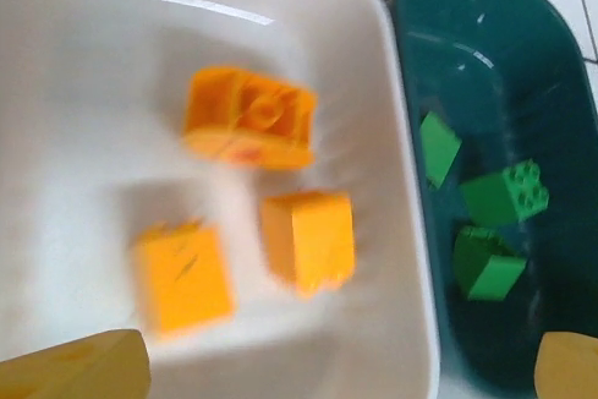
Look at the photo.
[request] Could you estimate how far the dark teal tray located at 558,116 is from the fingertips of the gripper (cm)? Just the number.
[reply] 30.0
[request] Relative to the TCP, is the white tray located at 58,43 off to the right?
[reply] No.
[request] please estimate depth for the white tray located at 58,43
Measure in cm. Just the number.
[reply] 21.1
[request] need the TCP aimed at the white tray located at 58,43, camera frame up or down?
[reply] up
